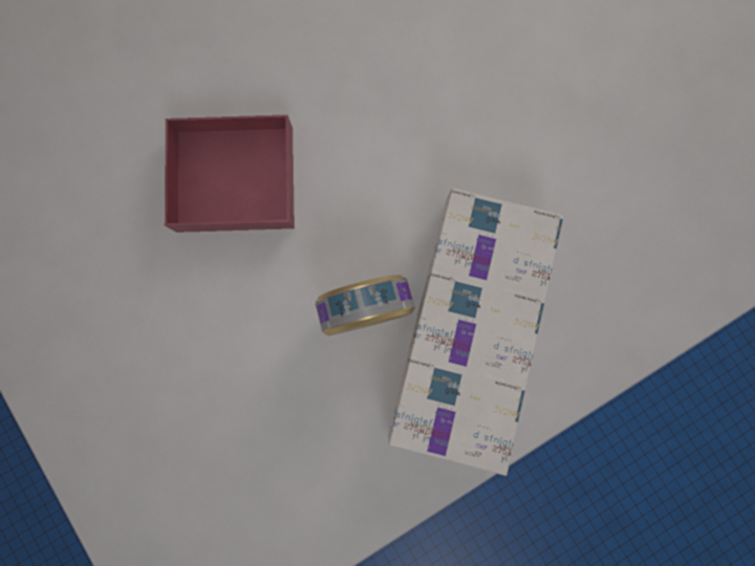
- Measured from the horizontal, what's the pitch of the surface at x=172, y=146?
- 89°.
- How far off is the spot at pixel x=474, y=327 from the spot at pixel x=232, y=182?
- 27.4 centimeters.
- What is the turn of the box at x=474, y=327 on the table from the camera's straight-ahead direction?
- 13°.
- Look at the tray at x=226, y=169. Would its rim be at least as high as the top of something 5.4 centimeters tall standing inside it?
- No.
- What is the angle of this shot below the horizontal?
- 84°.
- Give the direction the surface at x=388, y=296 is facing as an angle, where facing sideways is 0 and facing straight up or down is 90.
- 60°.
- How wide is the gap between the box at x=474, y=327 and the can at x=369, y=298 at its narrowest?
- 0.6 centimeters.
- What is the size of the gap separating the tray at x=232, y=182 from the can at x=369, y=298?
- 7.7 centimeters.
